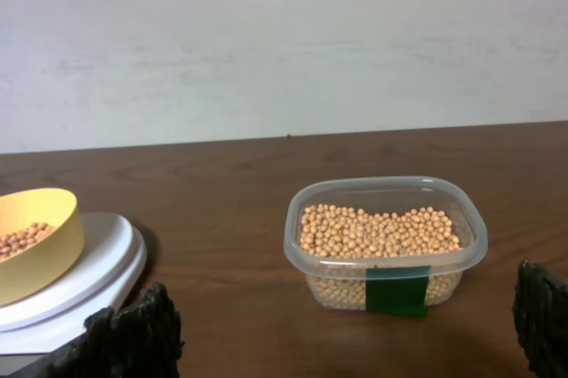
To grab the bowl located at (34, 267), do I steer left or right?
left
Give the along-axis distance from the fingertip plane to the green label. (in cm) Number only.
13.4
Along the gripper's axis, how far is the bowl located at (34, 267) ahead of the jaws in cm? Number only.
14.0
